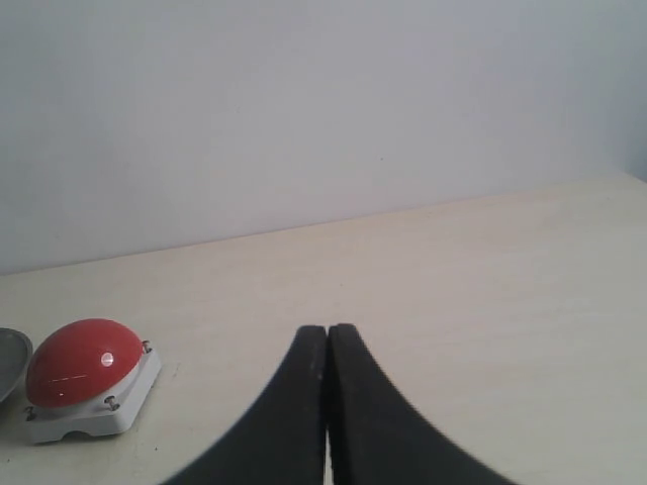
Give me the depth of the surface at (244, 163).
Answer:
65.3 centimeters
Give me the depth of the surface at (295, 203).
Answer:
68.5 centimeters
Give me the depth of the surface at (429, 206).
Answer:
69.9 centimeters
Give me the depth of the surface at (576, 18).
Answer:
59.1 centimeters
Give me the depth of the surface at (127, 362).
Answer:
40.6 centimeters
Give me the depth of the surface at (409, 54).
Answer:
59.9 centimeters
